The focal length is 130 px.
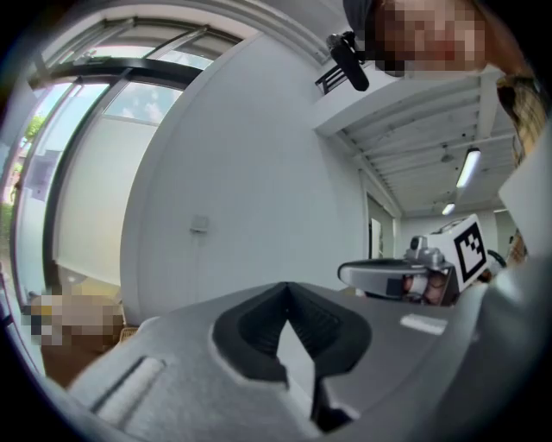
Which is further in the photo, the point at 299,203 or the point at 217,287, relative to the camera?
the point at 299,203

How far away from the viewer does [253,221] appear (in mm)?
770

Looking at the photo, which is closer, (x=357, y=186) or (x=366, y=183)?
(x=357, y=186)

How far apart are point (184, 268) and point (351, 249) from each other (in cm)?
162.3

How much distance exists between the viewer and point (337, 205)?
1328mm

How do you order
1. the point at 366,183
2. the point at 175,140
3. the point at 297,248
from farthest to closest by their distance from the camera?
the point at 366,183
the point at 297,248
the point at 175,140

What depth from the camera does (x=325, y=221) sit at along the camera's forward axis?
1.176 meters

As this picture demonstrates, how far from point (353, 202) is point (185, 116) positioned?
188.1 centimetres

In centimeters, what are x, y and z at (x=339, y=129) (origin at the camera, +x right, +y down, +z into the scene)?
(62.1, -98.0, 114.6)

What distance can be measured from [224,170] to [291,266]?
2.501 ft

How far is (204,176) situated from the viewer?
62.1 cm

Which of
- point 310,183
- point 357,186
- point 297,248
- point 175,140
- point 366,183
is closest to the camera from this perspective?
point 175,140

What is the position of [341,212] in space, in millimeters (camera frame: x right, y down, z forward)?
(664, -93, 1360)

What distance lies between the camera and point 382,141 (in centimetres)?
140.1

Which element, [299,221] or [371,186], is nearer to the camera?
[299,221]

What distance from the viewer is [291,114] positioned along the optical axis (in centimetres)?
104.0

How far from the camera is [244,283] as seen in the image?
70.2 centimetres

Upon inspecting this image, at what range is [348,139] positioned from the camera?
1.479m

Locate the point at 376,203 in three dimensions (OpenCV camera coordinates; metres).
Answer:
(2.407, -0.453, 2.840)

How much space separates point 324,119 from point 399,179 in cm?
238.6

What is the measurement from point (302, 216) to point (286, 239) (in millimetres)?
235

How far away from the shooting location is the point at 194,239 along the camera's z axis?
576mm

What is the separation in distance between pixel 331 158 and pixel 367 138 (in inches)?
30.38
